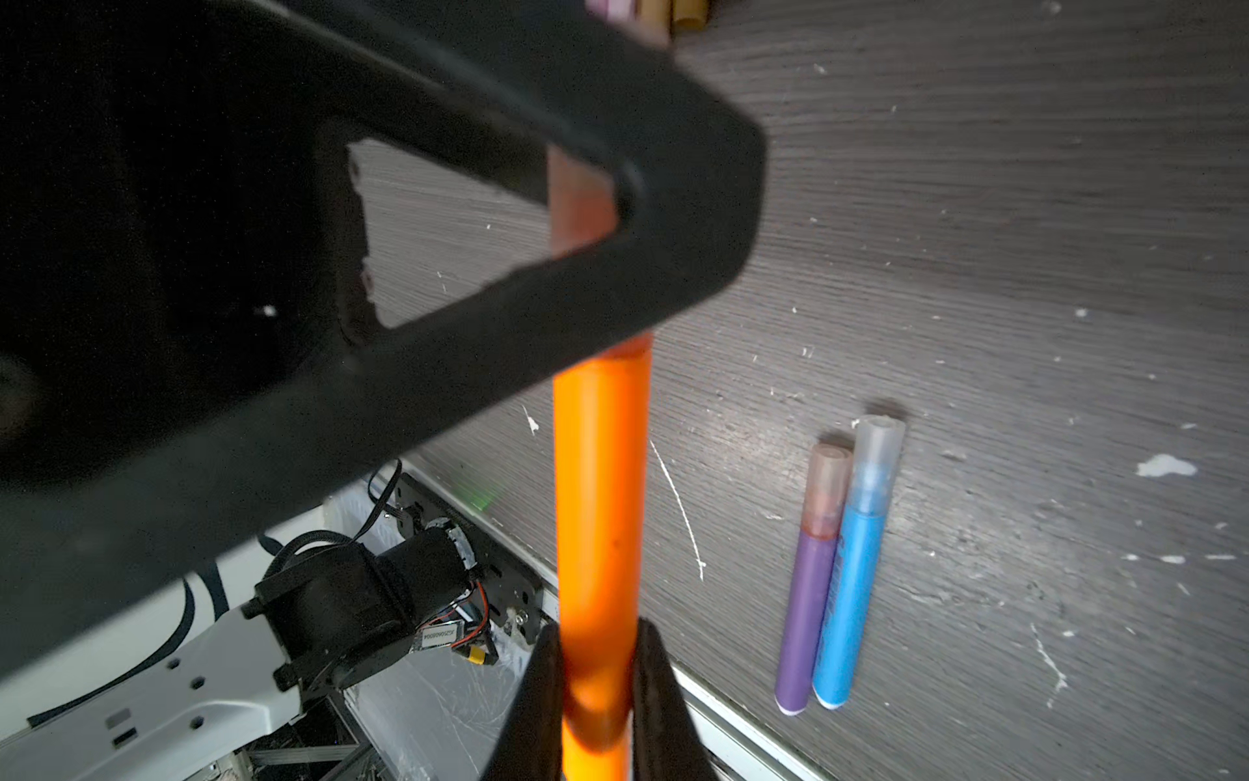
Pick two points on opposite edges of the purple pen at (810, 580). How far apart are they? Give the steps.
Physical size ≈ 13.2 cm
Edges: (789, 714), (833, 446)
Size in the image = √((833 − 789)² + (714 − 446)²) = 272 px
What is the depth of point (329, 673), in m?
0.280
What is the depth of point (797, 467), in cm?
20.4
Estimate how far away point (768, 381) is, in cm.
20.2
